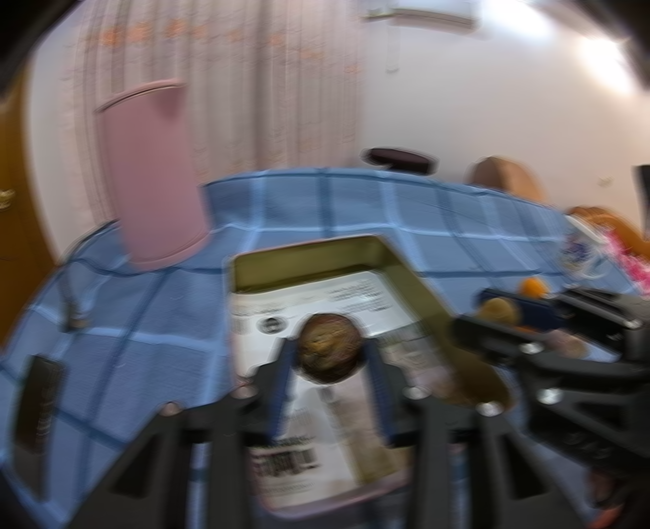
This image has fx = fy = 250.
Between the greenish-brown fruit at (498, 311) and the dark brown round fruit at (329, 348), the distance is 8.9 cm.
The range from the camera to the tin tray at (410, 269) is 20.7 cm.
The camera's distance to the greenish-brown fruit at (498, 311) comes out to 10.6 cm.
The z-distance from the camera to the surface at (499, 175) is 115.3 cm.
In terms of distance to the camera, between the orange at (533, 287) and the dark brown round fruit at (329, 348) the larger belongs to the orange.
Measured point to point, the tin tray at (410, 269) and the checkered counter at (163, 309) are 24.0 cm apart.
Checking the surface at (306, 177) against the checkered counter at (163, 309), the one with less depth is the checkered counter at (163, 309).
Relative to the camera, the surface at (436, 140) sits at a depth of 206.7 cm.
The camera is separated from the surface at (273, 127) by 116.2 cm.
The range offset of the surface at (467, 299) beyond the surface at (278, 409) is 16.4 cm.
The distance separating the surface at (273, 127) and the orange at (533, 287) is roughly 137.3 cm.
